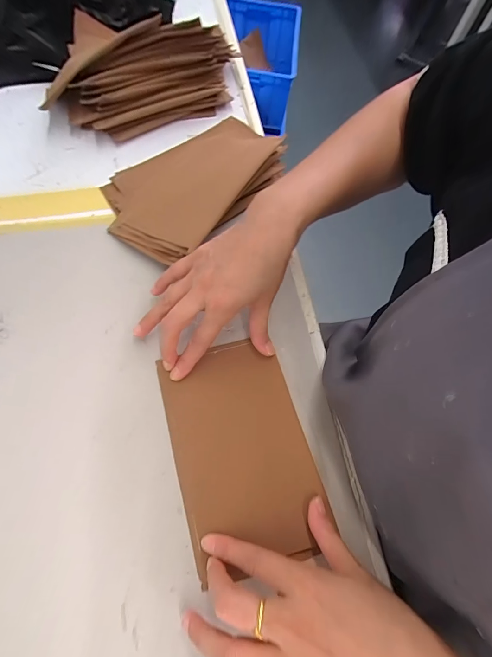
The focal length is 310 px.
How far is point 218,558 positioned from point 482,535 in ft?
0.561

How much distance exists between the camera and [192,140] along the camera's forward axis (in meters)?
0.439

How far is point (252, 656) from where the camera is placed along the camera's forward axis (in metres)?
0.169

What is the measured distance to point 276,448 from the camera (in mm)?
269

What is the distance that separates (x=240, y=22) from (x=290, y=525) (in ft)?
6.501

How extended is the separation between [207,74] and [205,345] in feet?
1.357

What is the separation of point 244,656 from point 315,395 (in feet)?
0.612

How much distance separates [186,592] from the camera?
218 mm

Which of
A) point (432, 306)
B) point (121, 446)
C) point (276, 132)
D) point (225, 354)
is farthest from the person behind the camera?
point (276, 132)

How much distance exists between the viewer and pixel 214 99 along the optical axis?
1.529 feet

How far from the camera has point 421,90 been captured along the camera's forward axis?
277 mm

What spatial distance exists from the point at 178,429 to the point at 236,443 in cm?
5.3

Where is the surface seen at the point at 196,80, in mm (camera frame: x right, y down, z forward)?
(-70, -339, 446)

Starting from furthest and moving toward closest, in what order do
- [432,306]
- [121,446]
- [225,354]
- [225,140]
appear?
1. [225,140]
2. [225,354]
3. [121,446]
4. [432,306]

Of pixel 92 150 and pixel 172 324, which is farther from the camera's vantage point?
pixel 92 150

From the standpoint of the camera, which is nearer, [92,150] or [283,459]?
[283,459]

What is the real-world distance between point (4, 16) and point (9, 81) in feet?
0.299

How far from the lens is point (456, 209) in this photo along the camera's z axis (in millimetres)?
217

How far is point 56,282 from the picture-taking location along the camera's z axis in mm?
332

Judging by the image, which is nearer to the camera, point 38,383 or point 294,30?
point 38,383

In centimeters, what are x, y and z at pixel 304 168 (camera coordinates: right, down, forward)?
(5.0, -13.8, 28.2)

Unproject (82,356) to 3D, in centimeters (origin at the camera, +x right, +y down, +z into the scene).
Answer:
(-16.1, 2.9, 29.6)

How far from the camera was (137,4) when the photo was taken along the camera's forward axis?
0.583 m
